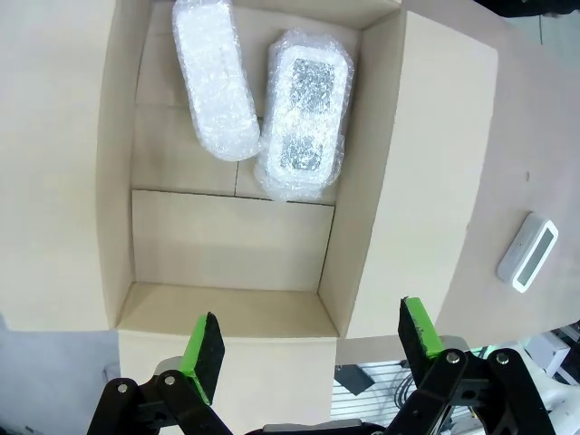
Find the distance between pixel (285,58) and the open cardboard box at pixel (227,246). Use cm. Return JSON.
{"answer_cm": 22.9}
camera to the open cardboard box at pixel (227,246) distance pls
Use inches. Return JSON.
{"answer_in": 15.7}
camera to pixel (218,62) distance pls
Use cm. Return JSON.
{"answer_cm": 25.7}
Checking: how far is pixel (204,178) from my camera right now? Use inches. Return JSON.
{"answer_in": 14.5}
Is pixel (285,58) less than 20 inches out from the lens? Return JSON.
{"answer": true}
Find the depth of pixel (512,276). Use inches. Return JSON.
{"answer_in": 18.0}
